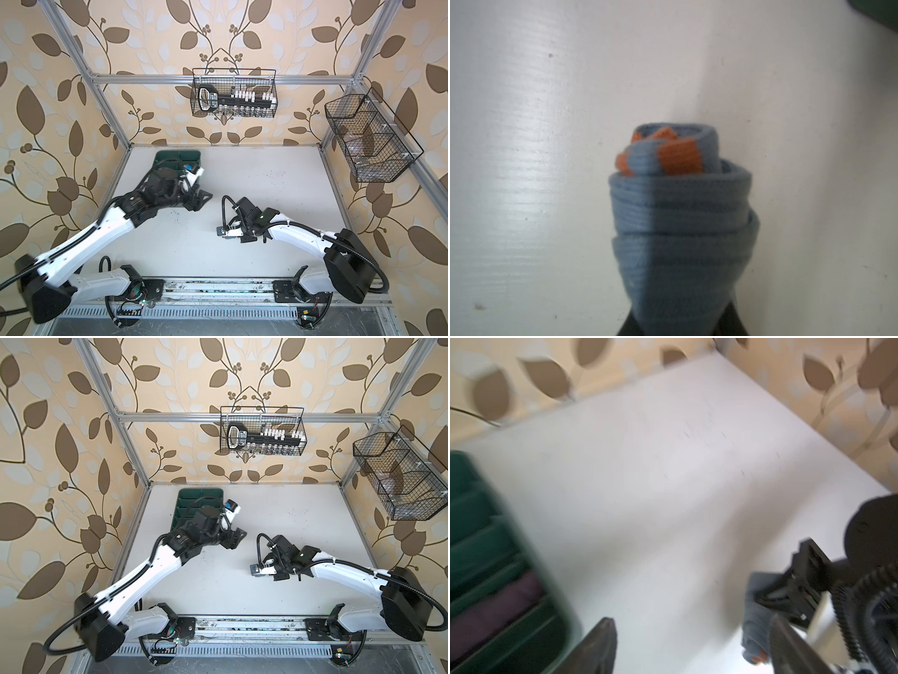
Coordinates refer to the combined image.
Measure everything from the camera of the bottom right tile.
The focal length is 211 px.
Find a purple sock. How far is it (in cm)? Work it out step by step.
Position in the image: (489, 615)
Edges: (477, 603), (499, 631)
Apparent size = sqrt((499 - 477)**2 + (631 - 603)**2) = 36 px
Real size ~ 4.2 cm
Distance from the camera = focal length * real size / apparent size = 211 * 4.2 / 36 = 24.6 cm
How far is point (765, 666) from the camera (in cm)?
31.2
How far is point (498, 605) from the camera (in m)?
0.244
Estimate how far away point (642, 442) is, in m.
0.469
